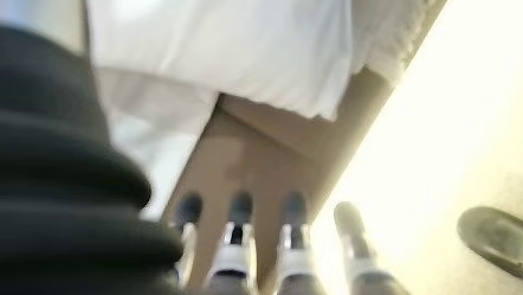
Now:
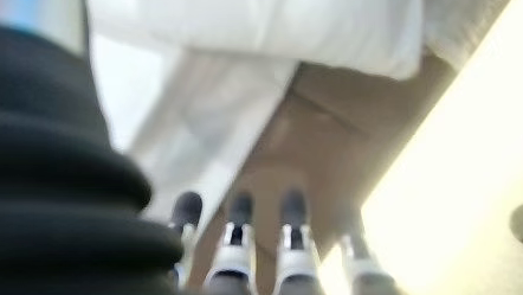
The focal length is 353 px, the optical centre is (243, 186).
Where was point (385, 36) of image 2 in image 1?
[312, 55]
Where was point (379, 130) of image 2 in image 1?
[318, 151]
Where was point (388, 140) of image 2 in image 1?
[329, 161]
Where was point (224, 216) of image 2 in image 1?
hidden
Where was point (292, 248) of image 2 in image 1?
on the gripper
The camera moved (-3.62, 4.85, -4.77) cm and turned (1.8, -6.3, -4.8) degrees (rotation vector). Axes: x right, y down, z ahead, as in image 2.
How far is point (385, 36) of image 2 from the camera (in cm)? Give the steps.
Same point in image 1: (312, 55)
Lens distortion: small
Without the rotation = (312, 55) rotated by (-1.8, 6.3, 4.8) degrees = (363, 72)
Disparity in y = 72 - 36 = 36 px
Pixels from centre = 72 - 186 = -114 px
Depth = (focal length * move down - pixels from centre * move ahead) / disparity = (353 * 4.85 - (-114) * (-4.77)) / 36 = (1712.05 - 543.78) / 36 = 1168.27 / 36 = 32.5 cm
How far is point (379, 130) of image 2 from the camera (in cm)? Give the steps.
Same point in image 1: (318, 151)
Lens distortion: small
Without the rotation = (318, 151) rotated by (-1.8, 6.3, 4.8) degrees = (362, 169)
Disparity in y = 169 - 130 = 39 px
Pixels from centre = 169 - 186 = -17 px
Depth = (focal length * move down - pixels from centre * move ahead) / disparity = (353 * 4.85 - (-17) * (-4.77)) / 39 = (1712.05 - 81.09) / 39 = 1630.96 / 39 = 41.8 cm
